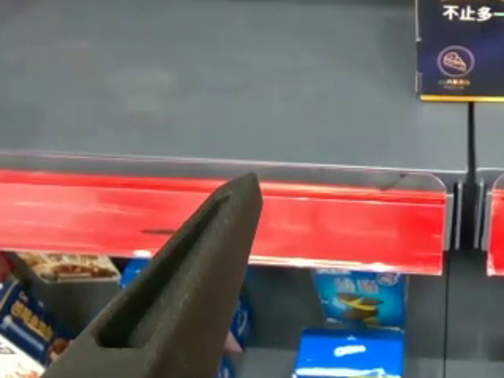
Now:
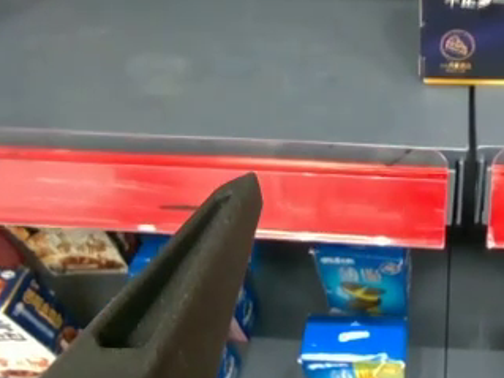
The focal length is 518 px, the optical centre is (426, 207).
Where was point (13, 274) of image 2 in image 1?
[1, 286]
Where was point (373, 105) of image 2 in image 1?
[367, 123]
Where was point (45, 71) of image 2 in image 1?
[24, 87]
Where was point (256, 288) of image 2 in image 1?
[251, 299]
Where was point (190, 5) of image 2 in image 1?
[178, 15]
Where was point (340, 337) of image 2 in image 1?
[336, 352]
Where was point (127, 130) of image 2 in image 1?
[108, 151]
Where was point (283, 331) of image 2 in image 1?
[278, 341]
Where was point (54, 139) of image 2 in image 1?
[31, 161]
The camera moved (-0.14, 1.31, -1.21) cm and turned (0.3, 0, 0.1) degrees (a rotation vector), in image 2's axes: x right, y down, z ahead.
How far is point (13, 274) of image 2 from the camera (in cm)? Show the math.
Match in image 1: (1, 286)
Lens distortion: too large to triangulate
Depth: about 48.6 cm
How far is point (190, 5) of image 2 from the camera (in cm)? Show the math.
Match in image 1: (178, 15)
Lens distortion: small
Without the rotation = (178, 15) rotated by (-0.3, 0, -0.1) degrees = (178, 19)
Disparity in y = 19 - 5 = 14 px
Pixels from centre = 19 - 207 = -188 px
Depth = (focal length * move down - pixels from centre * move ahead) / disparity = (518 * 1.31 - (-188) * (-1.21)) / 14 = (678.58 - 227.48) / 14 = 451.1 / 14 = 32.2 cm
